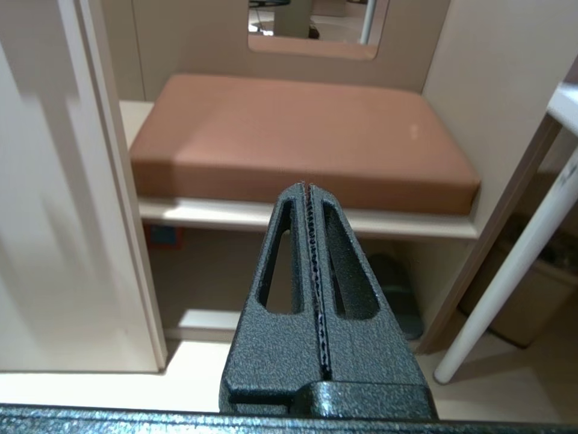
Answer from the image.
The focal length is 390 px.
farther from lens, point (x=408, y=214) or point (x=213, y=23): point (x=213, y=23)
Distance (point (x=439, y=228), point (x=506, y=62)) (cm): 32.5
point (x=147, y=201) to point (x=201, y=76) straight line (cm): 43.8
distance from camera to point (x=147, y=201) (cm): 76.3
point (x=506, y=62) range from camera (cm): 72.0
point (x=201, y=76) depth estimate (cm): 102.9
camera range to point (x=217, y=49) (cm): 102.5
